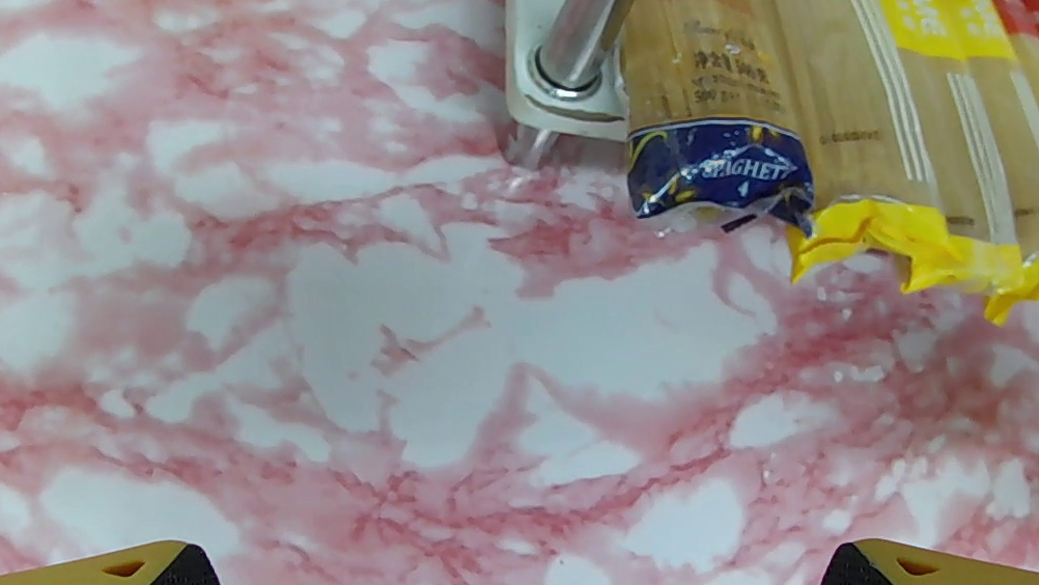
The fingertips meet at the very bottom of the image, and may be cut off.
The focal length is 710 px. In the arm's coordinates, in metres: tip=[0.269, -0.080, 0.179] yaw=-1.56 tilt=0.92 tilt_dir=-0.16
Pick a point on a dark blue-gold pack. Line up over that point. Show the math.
Dark blue-gold pack: pixel (701, 56)
Going straight down, the gripper lands at: (380, 557)
Offset right in the picture ~ 0.098 m
Offset up in the picture ~ 0.168 m
Picture right, in the arm's axes = (cos(yaw), sin(yaw)) = (cos(-1.56), sin(-1.56)) = (0.011, -1.000)
Picture up, in the arm's axes = (-sin(yaw), cos(yaw)) = (1.000, 0.011)
Move = offset right * picture right + offset up * picture up = 0.098 * (0.011, -1.000) + 0.168 * (1.000, 0.011) = (0.169, -0.096) m
Goal = tip + move = (0.269, -0.080) + (0.169, -0.096) = (0.438, -0.176) m
Distance to move = sqrt(0.169**2 + (-0.096)**2) = 0.194 m
Lined up before moving (within 0.02 m)? 0.194 >= 0.02, so no
